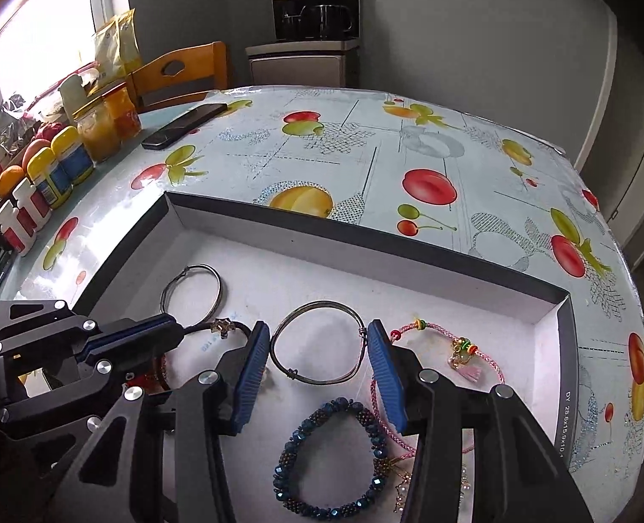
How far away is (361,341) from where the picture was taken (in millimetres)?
138

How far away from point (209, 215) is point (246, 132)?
20.2cm

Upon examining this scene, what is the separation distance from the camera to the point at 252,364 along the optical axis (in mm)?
88

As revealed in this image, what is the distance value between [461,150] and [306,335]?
296mm

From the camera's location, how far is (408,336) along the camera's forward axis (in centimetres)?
13.8

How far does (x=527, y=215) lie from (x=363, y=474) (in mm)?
269

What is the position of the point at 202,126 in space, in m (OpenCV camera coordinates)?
(-0.192, -0.220, 0.350)

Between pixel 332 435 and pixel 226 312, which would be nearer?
pixel 332 435

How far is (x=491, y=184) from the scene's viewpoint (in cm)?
23.3

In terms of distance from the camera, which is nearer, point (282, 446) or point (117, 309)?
point (282, 446)

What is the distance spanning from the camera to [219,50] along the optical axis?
44.3cm

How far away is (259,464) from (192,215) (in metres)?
0.17

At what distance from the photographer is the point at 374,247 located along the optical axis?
14.4 centimetres

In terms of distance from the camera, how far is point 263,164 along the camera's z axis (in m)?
0.26

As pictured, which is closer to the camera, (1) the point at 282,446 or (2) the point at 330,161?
(1) the point at 282,446

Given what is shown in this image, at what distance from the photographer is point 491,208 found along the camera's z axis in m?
0.21

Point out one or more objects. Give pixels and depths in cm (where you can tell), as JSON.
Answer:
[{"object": "tray", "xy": [362, 246], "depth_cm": 14.5}, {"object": "wire bangle", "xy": [318, 344]}]

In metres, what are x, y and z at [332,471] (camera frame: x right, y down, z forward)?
(0.006, 0.101, 0.095)
